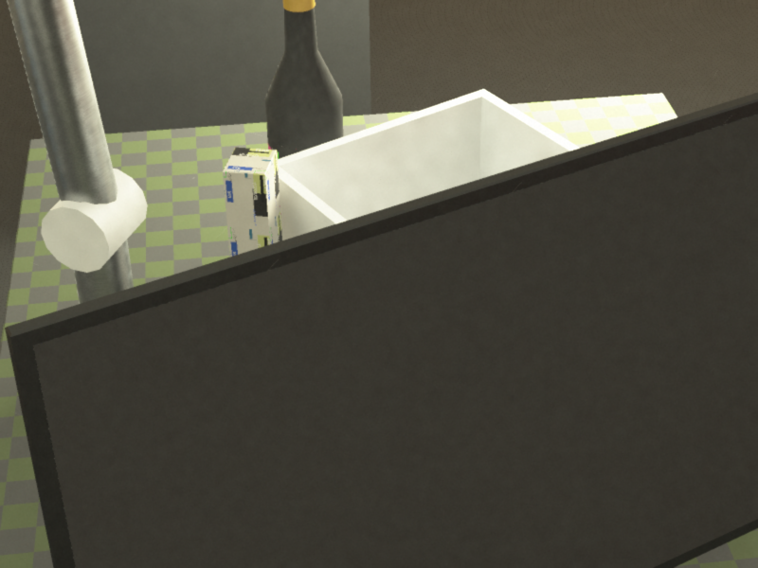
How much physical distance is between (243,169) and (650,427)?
49.8 centimetres

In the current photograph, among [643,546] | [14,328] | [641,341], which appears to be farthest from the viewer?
[643,546]

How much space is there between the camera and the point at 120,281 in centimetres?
129.4

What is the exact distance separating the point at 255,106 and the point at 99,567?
1.79 m

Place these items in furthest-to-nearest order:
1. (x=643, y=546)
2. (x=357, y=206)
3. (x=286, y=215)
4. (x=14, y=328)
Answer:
(x=357, y=206)
(x=286, y=215)
(x=643, y=546)
(x=14, y=328)

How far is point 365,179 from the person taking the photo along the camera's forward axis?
141.1 cm

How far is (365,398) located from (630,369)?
18.8 centimetres

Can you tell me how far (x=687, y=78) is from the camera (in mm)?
3162

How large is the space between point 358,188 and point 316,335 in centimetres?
70.4

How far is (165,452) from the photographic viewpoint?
0.71 metres

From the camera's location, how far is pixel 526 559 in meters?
0.90

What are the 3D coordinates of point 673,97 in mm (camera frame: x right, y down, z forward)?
(631, -402, 3090)

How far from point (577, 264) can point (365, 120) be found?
3.284 ft

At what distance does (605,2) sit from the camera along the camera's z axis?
3.50 meters

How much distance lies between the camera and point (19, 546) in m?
1.18

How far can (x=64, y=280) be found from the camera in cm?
149.0

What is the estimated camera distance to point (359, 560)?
0.82 m

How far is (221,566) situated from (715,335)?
33.6 centimetres

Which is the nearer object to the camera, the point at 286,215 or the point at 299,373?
the point at 299,373

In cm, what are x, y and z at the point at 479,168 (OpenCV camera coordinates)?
(10.5, -12.0, 149.6)

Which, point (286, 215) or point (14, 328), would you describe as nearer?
point (14, 328)

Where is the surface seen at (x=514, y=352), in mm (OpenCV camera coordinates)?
(75, 38, 800)

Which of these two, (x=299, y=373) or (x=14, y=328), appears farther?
(x=299, y=373)
